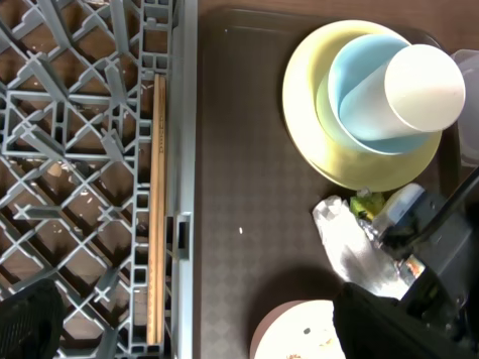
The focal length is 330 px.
the white cup located at [404, 102] forward separation from the gripper tips along the approach axis: 0.197 meters
left-right and up-down from the gripper axis to the light blue bowl located at [371, 49]: Right 0.169 meters and up 0.048 meters
L/R offset from the fingertips to the white cup located at [404, 102]: Right 0.169 meters
the light blue bowl located at [371, 49] distance to camera: 0.316 meters
